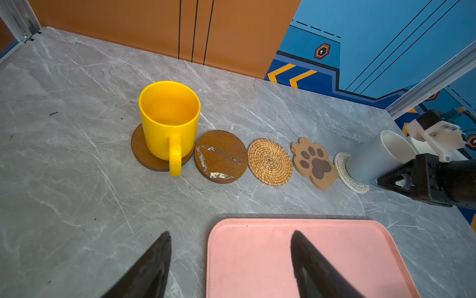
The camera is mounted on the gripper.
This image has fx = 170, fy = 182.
gripper move to the yellow mug seen at (169, 102) (L/R, U/D, F/B) = left 9.9 cm, up 2.4 cm, forward 21.4 cm
the white woven round coaster seen at (359, 187) offset left or right of the jaws = right 30.9 cm
the white woven round coaster seen at (359, 187) forward distance from tips along the approach axis = 24.9 cm
gripper advance to level with the dark brown disc coaster seen at (220, 150) = 23.3 cm
